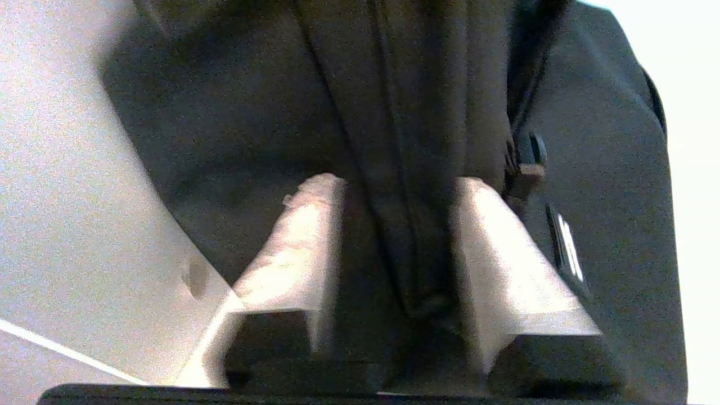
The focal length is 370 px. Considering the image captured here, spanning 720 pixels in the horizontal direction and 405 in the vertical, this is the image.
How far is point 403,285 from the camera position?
102 mm

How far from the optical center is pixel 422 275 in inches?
3.93

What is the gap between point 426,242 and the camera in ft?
0.313

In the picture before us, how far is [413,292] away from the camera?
0.103 meters
